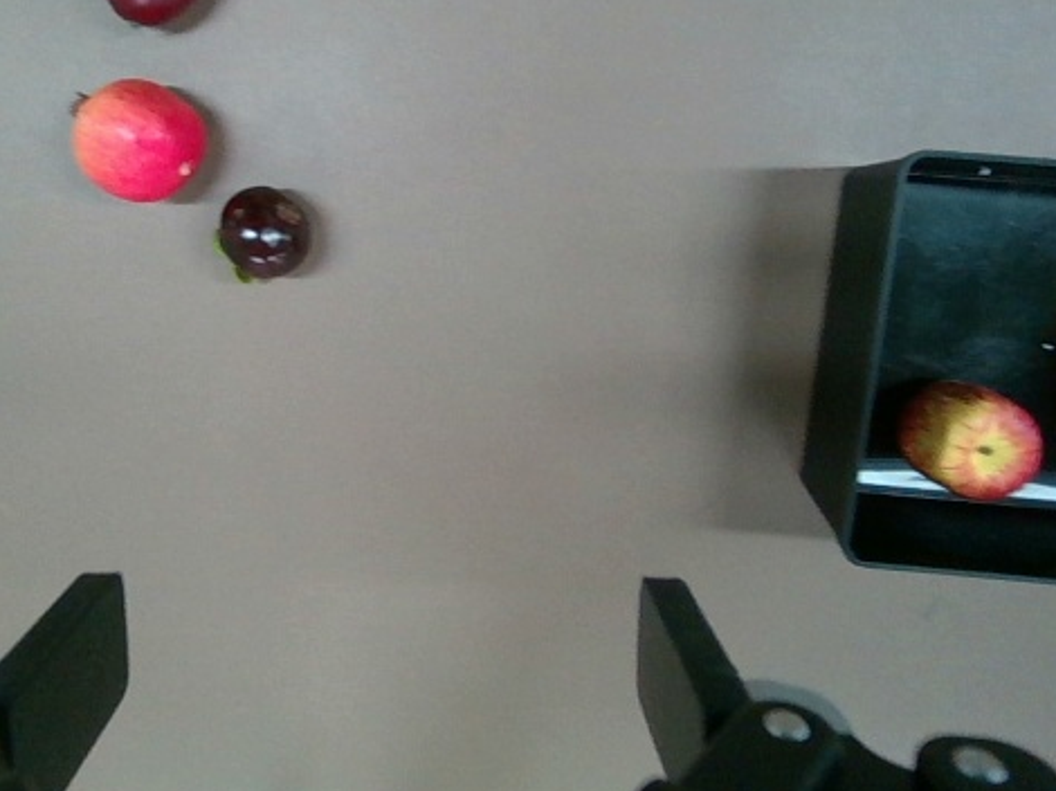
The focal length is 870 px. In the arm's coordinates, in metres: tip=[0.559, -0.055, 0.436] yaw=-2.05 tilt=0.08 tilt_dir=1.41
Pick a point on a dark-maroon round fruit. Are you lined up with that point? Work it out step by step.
Dark-maroon round fruit: at (264, 232)
Where the gripper would land: (471, 310)
Error right in the image ≈ -0.129 m
Error up in the image ≈ 0.057 m
Image right, in the arm's axes = (cos(yaw), sin(yaw)) = (cos(-2.05), sin(-2.05)) = (-0.461, -0.887)
Image up, in the arm's axes = (-sin(yaw), cos(yaw)) = (0.887, -0.461)
Move = error right × image right + error up × image up = -0.129 × (-0.461, -0.887) + 0.057 × (0.887, -0.461) = (0.110, 0.088) m
Target = tip + move = (0.559, -0.055) + (0.110, 0.088) = (0.669, 0.033) m
Length of the move = √(0.110² + 0.088²) = 0.141 m
Lined up (within 0.02 m)? 0.141 ≥ 0.02, so no
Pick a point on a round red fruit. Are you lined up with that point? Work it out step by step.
Round red fruit: at (140, 142)
Where the gripper would land: (471, 310)
Error right in the image ≈ -0.200 m
Error up in the image ≈ 0.115 m
Image right, in the arm's axes = (cos(yaw), sin(yaw)) = (cos(-2.05), sin(-2.05)) = (-0.461, -0.887)
Image up, in the arm's axes = (-sin(yaw), cos(yaw)) = (0.887, -0.461)
Move = error right × image right + error up × image up = -0.200 × (-0.461, -0.887) + 0.115 × (0.887, -0.461) = (0.194, 0.124) m
Target = tip + move = (0.559, -0.055) + (0.194, 0.124) = (0.753, 0.069) m
Length of the move = √(0.194² + 0.124²) = 0.230 m
Lined up (within 0.02 m)? 0.230 ≥ 0.02, so no
